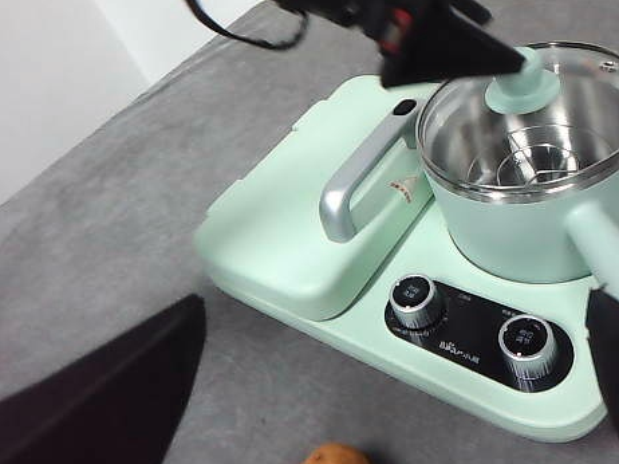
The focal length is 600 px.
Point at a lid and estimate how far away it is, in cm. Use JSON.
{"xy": [496, 142], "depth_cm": 44.0}
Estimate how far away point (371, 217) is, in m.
0.46
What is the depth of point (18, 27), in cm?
135.9
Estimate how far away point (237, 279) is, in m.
0.48
